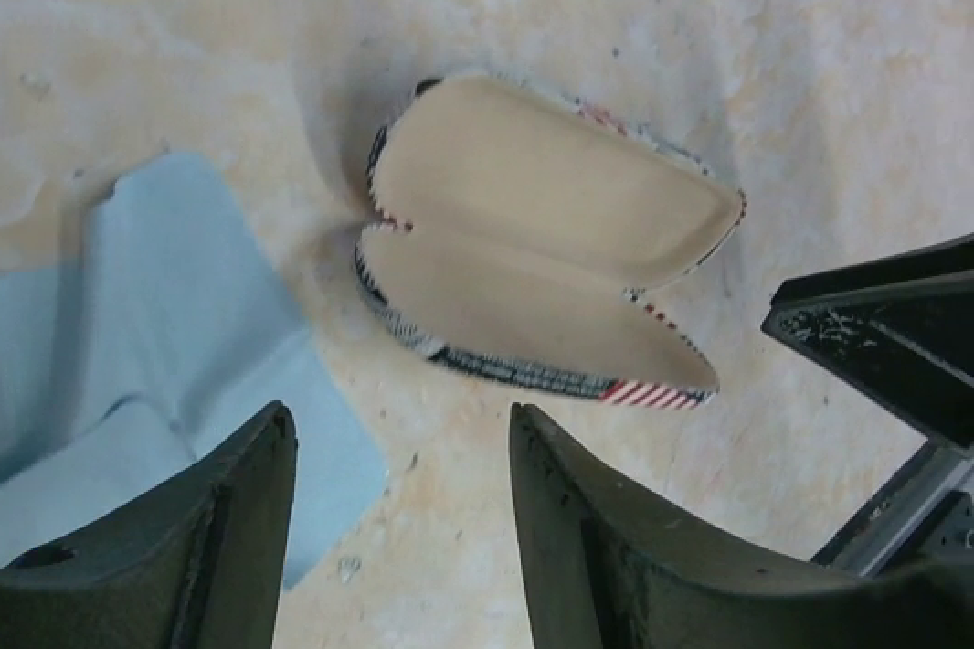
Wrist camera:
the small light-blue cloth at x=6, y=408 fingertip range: 111 millimeters.
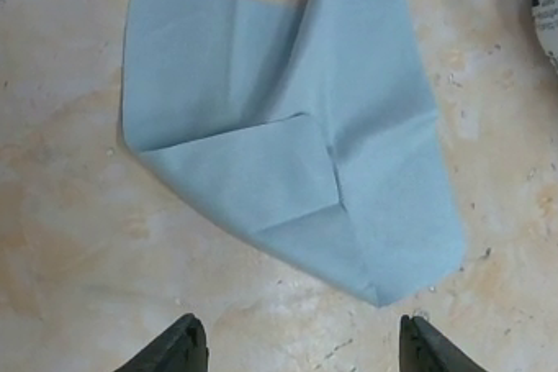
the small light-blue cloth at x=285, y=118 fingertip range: 113 millimeters.
